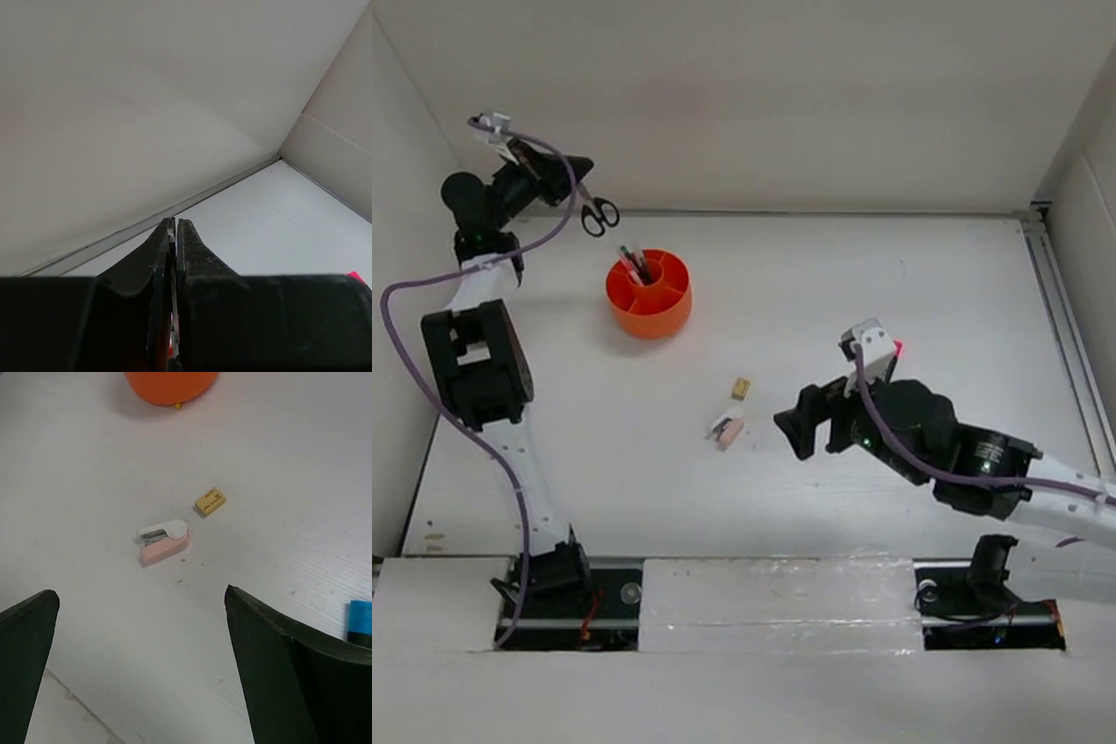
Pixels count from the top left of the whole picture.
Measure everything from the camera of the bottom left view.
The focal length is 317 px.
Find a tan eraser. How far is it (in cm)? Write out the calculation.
Pixel: (210, 501)
Edges: (198, 510), (221, 493)
Size in pixels = sqrt((221 - 198)^2 + (510 - 493)^2) = 29 px
Physical size ≈ 3.6 cm
Distance from the camera = focal length * physical size / size in pixels = 317 * 3.6 / 29 = 39.4 cm
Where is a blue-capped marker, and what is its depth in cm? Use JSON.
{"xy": [364, 623], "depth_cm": 30.1}
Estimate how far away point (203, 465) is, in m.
0.43
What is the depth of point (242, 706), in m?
0.32
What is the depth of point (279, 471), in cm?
39.4
